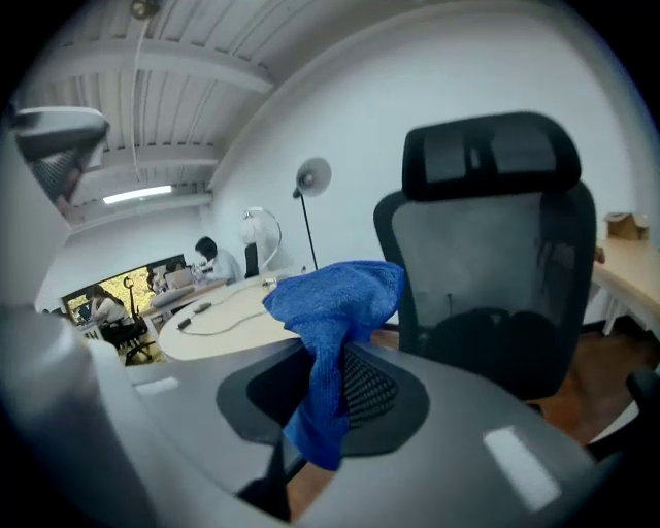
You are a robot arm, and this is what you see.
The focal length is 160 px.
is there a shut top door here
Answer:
Nope
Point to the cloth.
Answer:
<334, 298>
